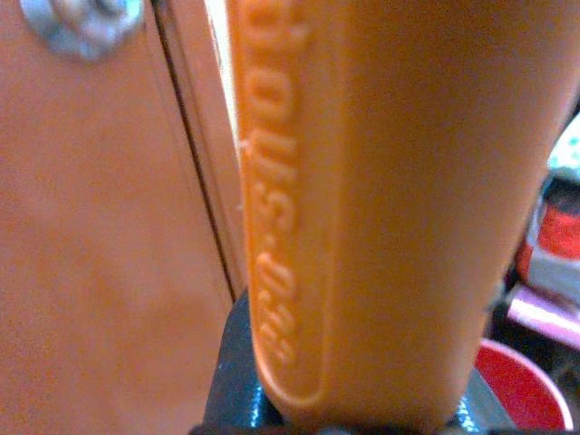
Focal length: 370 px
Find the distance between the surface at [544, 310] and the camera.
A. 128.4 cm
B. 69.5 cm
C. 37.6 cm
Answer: B
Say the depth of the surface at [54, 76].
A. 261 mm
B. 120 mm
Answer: A
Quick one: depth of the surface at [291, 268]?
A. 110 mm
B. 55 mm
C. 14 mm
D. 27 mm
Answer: B
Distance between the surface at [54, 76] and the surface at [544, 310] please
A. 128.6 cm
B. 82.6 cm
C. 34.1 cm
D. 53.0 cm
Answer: B
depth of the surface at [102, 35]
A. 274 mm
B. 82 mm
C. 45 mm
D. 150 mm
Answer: A
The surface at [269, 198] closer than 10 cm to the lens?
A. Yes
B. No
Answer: A
